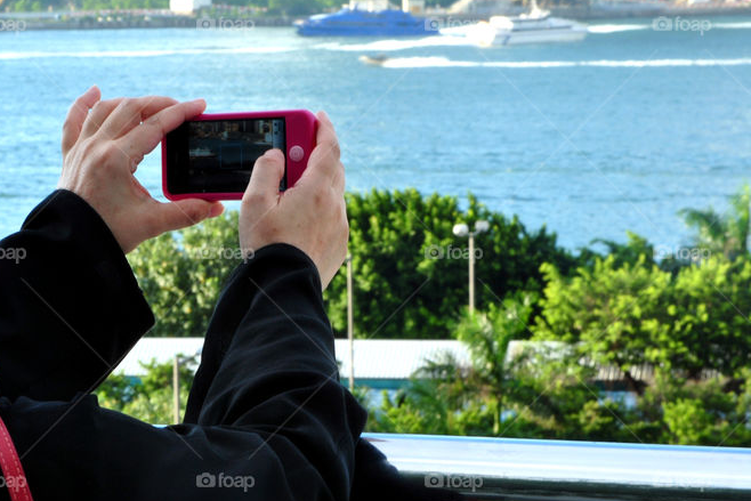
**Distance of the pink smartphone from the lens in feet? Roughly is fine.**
5

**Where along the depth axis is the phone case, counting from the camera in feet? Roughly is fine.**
4

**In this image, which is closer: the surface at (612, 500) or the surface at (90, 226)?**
surface at (612, 500)

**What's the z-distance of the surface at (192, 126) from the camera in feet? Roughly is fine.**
5

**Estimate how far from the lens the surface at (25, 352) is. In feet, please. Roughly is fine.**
4

